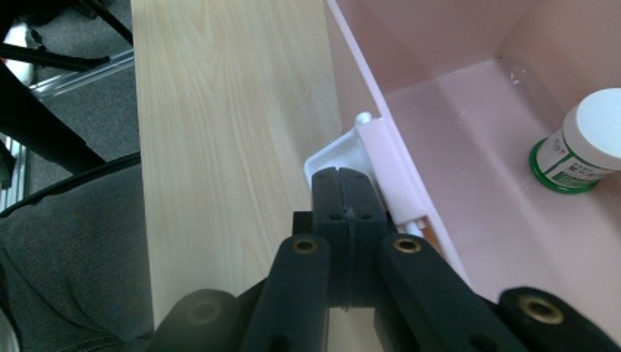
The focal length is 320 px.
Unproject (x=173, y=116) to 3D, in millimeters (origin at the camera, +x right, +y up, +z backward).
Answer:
(-117, 51, -273)

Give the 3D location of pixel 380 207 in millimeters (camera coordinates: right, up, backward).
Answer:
(18, -8, -83)

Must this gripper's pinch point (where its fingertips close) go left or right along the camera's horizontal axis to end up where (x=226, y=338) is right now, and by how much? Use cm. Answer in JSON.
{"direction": "left", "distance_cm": 2.2}

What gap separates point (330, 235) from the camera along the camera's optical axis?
0.080m

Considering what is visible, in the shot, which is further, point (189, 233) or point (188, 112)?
point (188, 112)

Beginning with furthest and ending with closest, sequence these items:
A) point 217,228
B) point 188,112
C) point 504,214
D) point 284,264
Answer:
1. point 188,112
2. point 217,228
3. point 504,214
4. point 284,264

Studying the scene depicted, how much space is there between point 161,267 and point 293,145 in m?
0.128

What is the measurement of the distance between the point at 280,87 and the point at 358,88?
0.512 ft

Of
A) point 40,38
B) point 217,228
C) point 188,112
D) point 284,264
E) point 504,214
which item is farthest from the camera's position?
point 40,38

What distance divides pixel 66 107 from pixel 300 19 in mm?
1294

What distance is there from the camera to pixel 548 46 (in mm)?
215

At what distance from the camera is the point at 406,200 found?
3.12 inches

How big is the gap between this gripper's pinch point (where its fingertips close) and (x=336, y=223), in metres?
0.034

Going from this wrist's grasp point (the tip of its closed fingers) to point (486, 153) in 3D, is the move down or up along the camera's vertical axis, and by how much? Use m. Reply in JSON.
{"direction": "up", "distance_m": 0.022}

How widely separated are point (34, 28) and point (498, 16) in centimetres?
191.7

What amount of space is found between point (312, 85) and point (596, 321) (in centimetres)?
23.2

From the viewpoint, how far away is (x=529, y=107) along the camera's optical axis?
0.222 metres

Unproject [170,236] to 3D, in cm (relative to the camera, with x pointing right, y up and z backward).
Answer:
(-10.1, -4.5, -23.1)

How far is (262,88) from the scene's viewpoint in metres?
0.268

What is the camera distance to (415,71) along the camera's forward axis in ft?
0.754

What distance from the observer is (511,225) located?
0.642 ft

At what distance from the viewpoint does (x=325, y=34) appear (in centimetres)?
27.8

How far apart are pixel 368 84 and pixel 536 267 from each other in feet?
0.543

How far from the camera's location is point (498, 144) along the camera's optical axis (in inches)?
8.49

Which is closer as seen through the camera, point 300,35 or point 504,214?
point 504,214

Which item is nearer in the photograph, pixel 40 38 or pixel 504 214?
pixel 504 214

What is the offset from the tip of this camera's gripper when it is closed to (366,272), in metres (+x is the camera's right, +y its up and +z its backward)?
(0.006, -0.018, 0.032)
